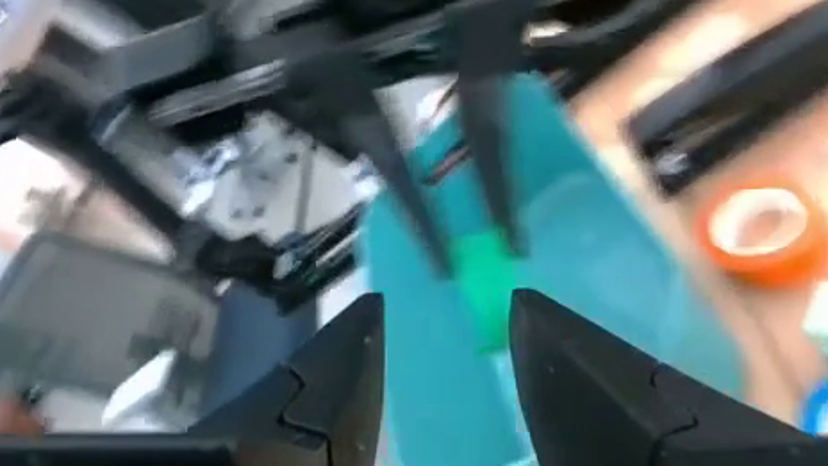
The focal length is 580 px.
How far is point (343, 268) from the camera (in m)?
0.715
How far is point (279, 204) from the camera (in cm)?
320.5
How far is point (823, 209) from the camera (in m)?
0.310
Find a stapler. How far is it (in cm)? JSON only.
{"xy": [762, 66], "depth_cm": 34.3}
